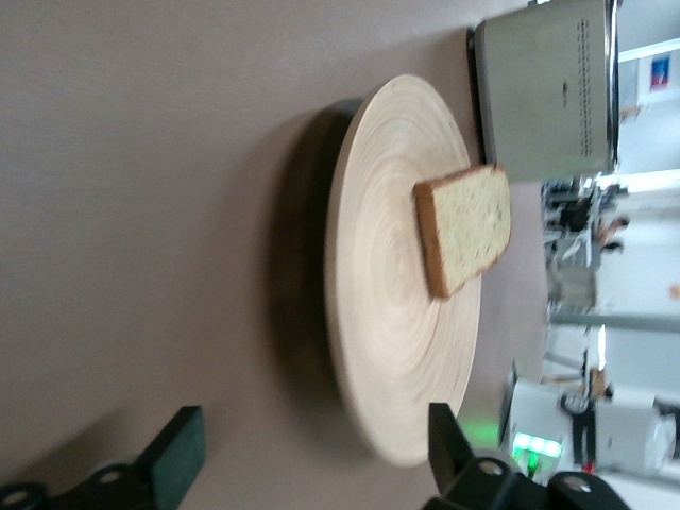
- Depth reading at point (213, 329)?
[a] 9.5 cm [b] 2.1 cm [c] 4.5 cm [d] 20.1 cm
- d
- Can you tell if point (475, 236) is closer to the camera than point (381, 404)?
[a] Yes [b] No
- b
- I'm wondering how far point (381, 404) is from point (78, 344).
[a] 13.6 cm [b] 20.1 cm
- b
